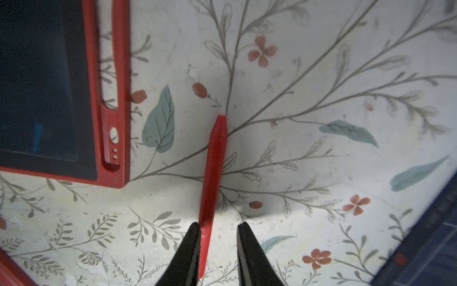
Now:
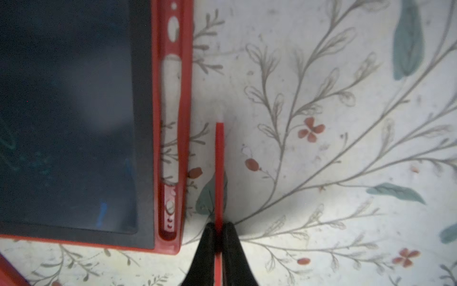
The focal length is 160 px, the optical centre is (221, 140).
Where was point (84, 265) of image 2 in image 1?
[27, 199]
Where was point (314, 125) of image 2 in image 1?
[265, 46]
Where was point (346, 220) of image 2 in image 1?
[299, 161]
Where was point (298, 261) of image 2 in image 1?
[250, 204]
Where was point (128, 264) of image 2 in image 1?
[75, 200]
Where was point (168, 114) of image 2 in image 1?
[104, 20]
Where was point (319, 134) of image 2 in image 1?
[270, 57]
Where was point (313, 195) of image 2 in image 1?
[265, 131]
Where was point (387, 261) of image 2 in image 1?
[338, 208]
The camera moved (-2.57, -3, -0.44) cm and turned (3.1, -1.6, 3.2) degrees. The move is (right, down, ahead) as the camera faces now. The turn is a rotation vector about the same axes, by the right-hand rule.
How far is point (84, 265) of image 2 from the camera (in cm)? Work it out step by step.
In image 1: (27, 199)
Lens distortion: small, but non-square pixels can throw off triangulation
Estimated depth: about 10.5 cm
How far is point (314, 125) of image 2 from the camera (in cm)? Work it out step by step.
In image 1: (265, 46)
Lens distortion: small, but non-square pixels can throw off triangulation
Estimated depth: about 7.9 cm
